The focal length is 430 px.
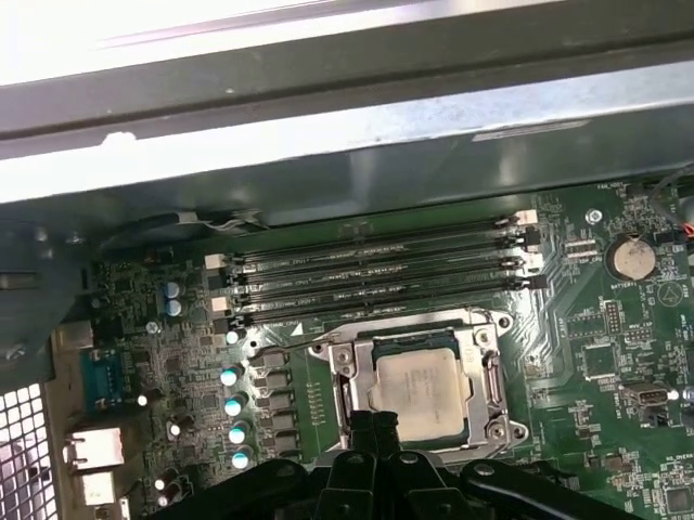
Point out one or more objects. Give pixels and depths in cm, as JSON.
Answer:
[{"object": "cpu cover", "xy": [488, 374], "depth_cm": 20.8}, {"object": "case wall", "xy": [325, 141], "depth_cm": 6.8}]

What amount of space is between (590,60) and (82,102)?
0.08 metres

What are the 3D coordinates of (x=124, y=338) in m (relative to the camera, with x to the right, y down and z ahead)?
(-0.113, 0.038, 0.219)

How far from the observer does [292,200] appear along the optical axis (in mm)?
173

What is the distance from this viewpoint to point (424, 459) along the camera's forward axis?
11.5 cm

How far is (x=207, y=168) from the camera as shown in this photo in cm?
6.9

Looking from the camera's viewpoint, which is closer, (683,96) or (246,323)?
(683,96)

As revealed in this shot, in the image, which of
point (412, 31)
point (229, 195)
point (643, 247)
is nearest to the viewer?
point (412, 31)

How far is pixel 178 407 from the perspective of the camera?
218 mm

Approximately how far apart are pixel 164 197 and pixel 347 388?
12.4 cm

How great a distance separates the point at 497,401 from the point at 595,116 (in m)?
0.17

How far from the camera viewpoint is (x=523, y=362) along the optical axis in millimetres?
214

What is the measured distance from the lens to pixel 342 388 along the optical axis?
0.696 ft

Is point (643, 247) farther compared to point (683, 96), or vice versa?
point (643, 247)

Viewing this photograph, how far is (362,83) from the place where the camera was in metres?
0.07

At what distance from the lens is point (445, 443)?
0.687 feet

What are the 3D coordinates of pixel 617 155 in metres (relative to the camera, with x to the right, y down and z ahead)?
(0.102, -0.041, 0.158)

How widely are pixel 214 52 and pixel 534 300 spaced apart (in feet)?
0.64
